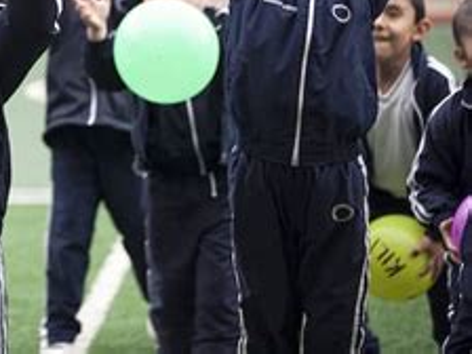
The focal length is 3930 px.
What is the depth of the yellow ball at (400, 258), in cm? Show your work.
Endpoints: (400, 214), (400, 301)
Real span: about 27.3 cm
Apparent span = 301 - 214 = 87 px
Distance = focal length * real span / apparent span = 3930 * 27.3 / 87 = 1233.2 cm
